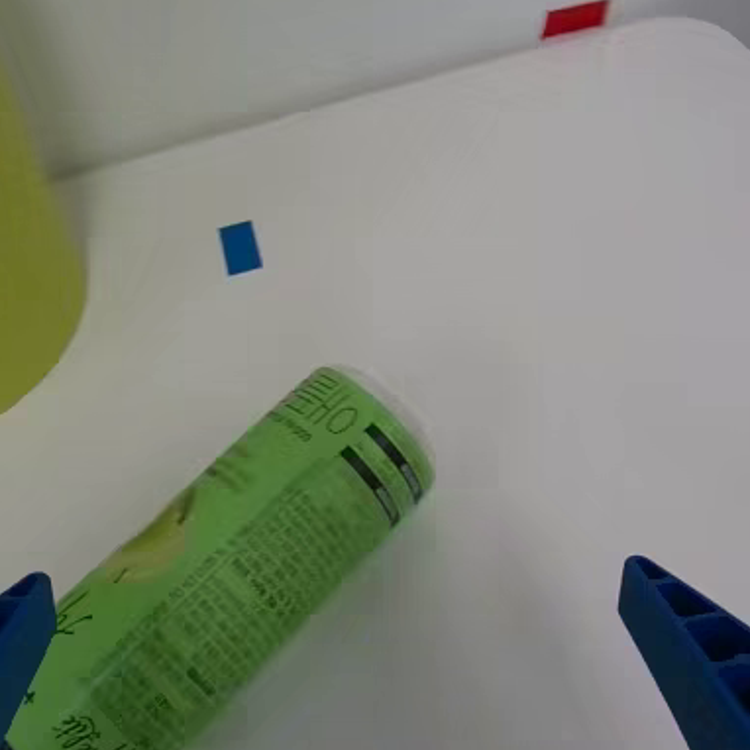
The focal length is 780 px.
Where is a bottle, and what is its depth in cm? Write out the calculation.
Position in the image: (234, 589)
Opposite edges: (85, 580), (217, 711)
Span in pixels = √((217 - 85)² + (711 - 580)²) = 186 px
Physical span ≈ 6.0 cm
Depth = focal length × physical span / span in pixels = 780 × 6.0 / 186 = 25.2 cm
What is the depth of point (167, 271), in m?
0.41
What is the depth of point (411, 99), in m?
0.48
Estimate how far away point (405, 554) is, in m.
0.30
